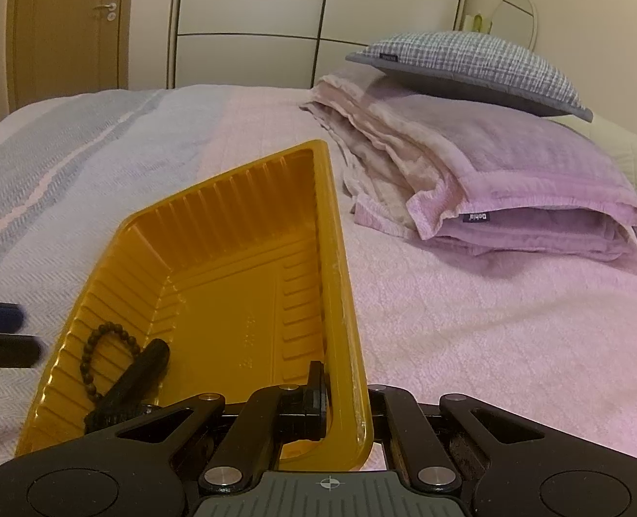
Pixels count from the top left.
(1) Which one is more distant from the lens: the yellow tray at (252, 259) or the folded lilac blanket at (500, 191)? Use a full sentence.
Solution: When the yellow tray at (252, 259) and the folded lilac blanket at (500, 191) are compared by camera distance, the farther is the folded lilac blanket.
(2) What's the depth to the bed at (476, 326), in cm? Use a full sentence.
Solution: The range from the camera to the bed at (476, 326) is 31.6 cm.
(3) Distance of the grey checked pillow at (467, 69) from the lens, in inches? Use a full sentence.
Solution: The estimated depth of the grey checked pillow at (467, 69) from the camera is 20.0 in.
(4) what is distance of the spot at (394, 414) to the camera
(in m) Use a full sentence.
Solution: The spot at (394, 414) has a depth from the camera of 0.079 m.
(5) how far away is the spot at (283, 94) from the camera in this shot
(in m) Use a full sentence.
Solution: The camera is separated from the spot at (283, 94) by 1.103 m.
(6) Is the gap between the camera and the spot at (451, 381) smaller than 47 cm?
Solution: Yes
